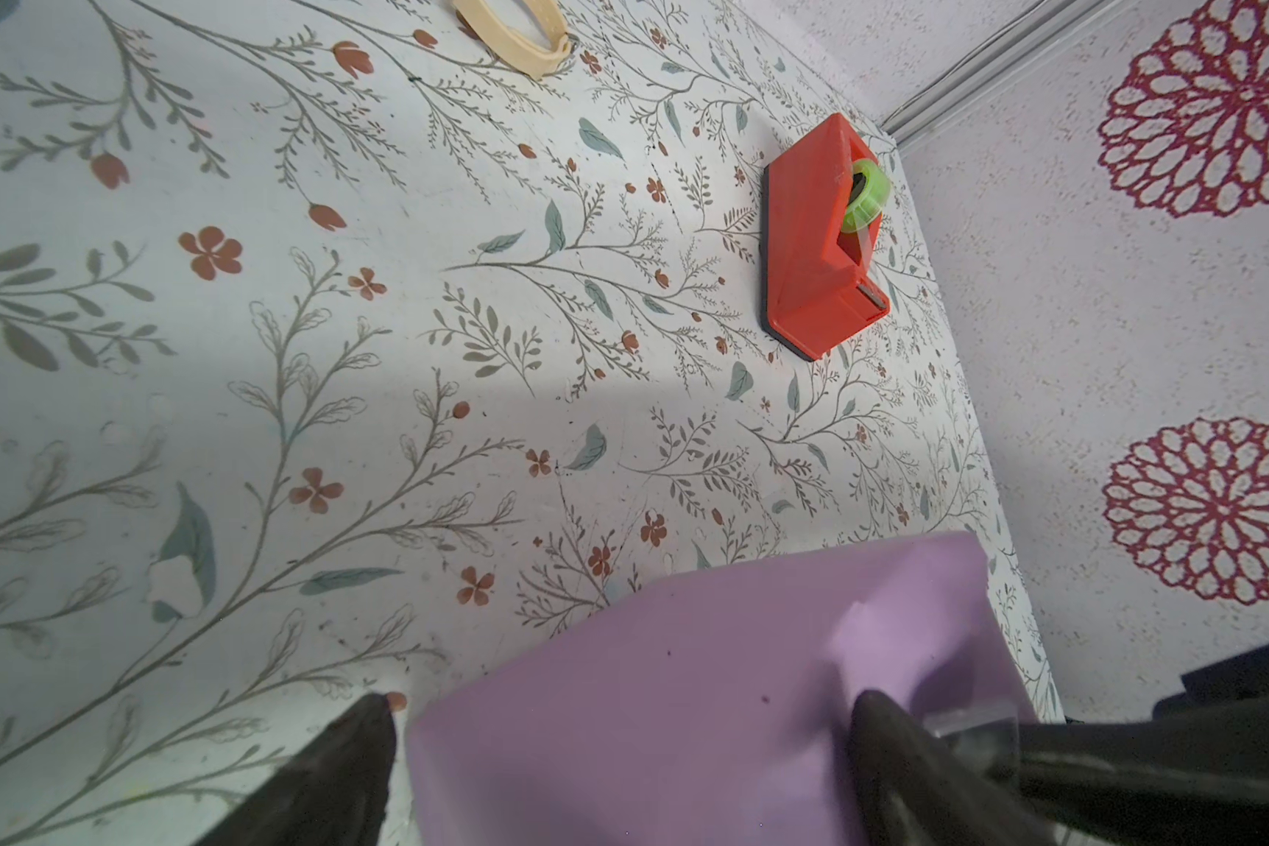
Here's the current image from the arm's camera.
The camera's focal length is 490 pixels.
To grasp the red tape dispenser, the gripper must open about 7.9 cm.
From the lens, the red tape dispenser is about 34.5 cm away.
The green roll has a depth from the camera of 33.7 cm.
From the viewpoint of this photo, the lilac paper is 8.5 cm away.
